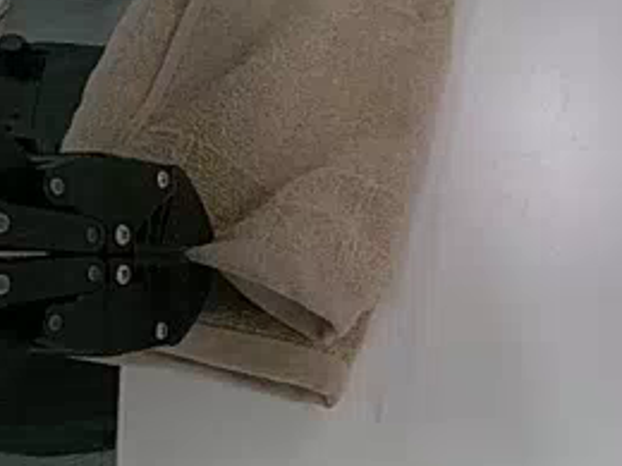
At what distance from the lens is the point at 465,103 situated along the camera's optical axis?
0.304m

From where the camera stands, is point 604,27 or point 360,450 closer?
point 360,450

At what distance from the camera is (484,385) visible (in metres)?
0.221

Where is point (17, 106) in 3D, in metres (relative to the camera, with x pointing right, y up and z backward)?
(-0.411, 0.179, -0.812)

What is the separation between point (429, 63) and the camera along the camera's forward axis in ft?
0.988

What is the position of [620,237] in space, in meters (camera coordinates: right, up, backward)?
(0.174, -0.002, -0.270)

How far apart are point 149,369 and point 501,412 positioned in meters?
0.147

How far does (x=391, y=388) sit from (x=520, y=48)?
250 millimetres

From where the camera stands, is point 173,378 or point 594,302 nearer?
point 173,378

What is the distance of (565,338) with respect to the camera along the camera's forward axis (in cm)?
23.6

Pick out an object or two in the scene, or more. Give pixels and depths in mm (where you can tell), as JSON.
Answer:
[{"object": "brown towel", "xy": [314, 84]}, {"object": "table", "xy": [613, 323], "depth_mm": 243}]

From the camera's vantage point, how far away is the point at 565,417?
0.217 m

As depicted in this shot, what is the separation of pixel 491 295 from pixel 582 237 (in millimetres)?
71

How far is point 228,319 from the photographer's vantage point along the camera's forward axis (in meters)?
0.218

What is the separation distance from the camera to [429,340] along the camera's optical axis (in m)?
0.229

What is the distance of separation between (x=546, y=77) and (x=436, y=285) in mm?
181

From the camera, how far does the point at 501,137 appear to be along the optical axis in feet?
0.969

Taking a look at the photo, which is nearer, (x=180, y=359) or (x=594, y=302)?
(x=180, y=359)
